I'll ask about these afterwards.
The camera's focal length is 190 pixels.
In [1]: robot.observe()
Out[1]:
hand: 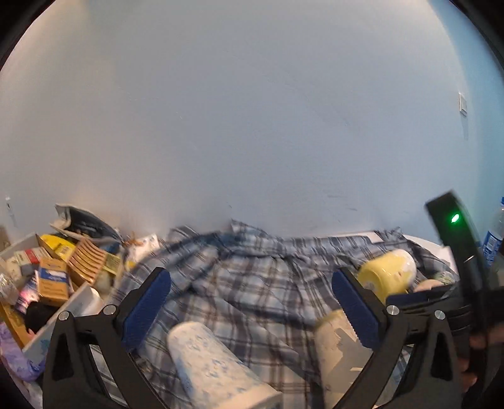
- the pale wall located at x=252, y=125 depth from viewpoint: 38.0 centimetres.
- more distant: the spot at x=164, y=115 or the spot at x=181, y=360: The spot at x=164, y=115.
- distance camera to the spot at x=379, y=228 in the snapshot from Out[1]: 51.9 centimetres.
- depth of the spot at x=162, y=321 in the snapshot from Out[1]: 23.2 centimetres.
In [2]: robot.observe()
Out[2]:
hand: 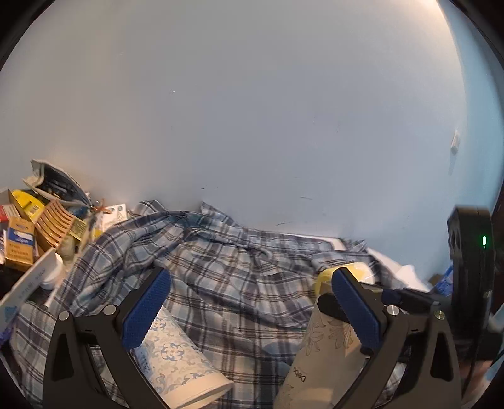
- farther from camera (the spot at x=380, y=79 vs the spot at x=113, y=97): The spot at x=380, y=79.
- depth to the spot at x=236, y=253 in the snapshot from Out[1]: 42.2 centimetres.
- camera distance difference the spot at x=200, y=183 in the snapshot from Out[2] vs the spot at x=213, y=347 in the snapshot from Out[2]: 21.4 centimetres.
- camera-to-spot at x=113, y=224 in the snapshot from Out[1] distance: 44.3 centimetres.
